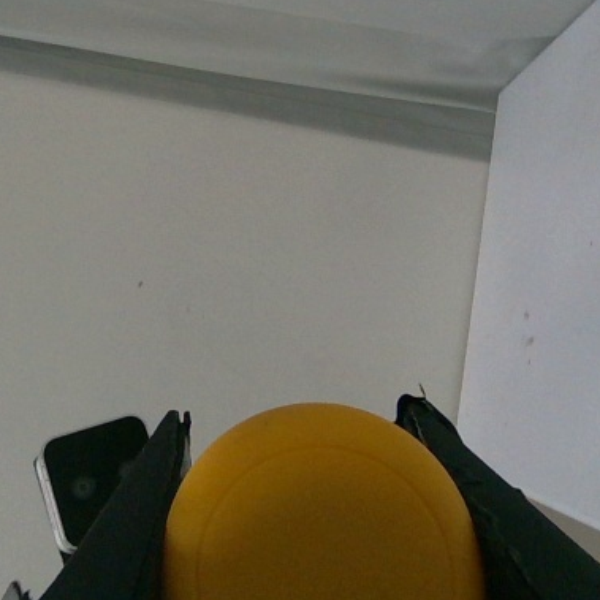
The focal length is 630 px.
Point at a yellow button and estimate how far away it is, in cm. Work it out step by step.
Pixel: (320, 531)
Edges: (167, 527), (472, 527)
Apparent size = 472 − 167 = 305 px
Actual size ≈ 3.6 cm
Distance = focal length × actual size / apparent size = 630 × 3.6 / 305 = 7.4 cm
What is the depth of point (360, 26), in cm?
69.0
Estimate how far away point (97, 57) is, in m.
0.86
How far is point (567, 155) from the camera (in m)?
0.61
